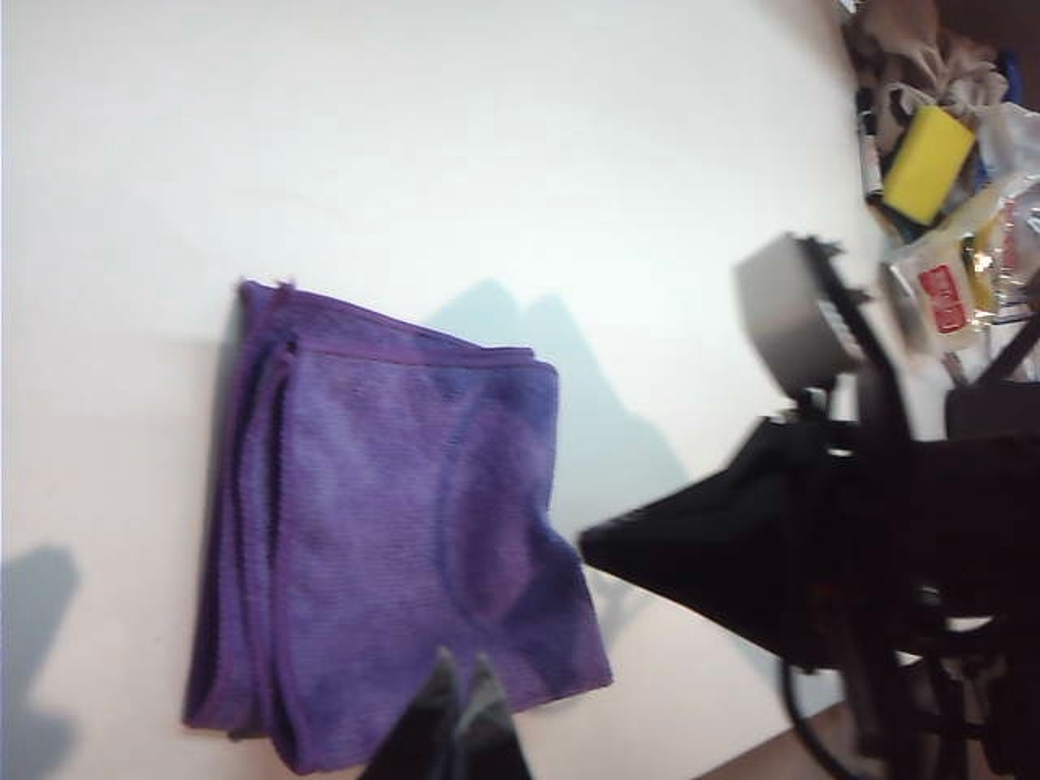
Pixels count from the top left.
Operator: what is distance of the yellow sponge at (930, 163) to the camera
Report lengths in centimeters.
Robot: approx. 78.0 centimeters
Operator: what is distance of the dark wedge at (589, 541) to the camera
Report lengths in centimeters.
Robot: approx. 27.2 centimeters
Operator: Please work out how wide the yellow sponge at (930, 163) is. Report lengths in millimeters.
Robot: approx. 73 millimeters
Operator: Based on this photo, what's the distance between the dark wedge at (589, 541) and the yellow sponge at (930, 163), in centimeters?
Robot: approx. 70.9 centimeters
